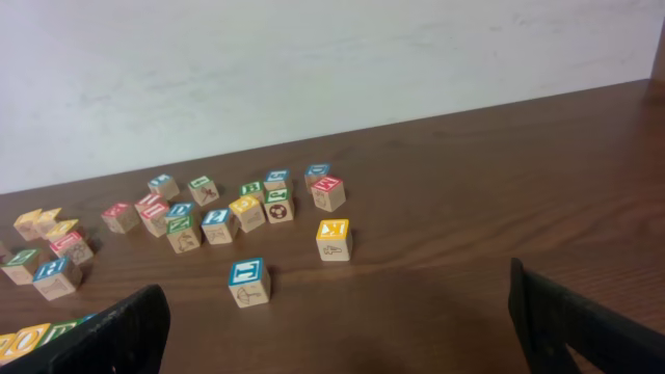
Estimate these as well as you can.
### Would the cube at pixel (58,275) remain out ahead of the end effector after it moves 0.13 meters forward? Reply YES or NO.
YES.

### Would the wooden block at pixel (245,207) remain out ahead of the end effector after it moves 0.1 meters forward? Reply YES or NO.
YES.

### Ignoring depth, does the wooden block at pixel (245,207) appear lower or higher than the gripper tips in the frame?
Higher.

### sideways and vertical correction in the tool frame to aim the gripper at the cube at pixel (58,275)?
Left: 0.294 meters, down: 0.167 meters.

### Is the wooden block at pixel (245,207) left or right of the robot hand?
Left.

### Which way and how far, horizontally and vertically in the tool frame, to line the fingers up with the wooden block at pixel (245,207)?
Left: 0.102 meters, down: 0.121 meters.

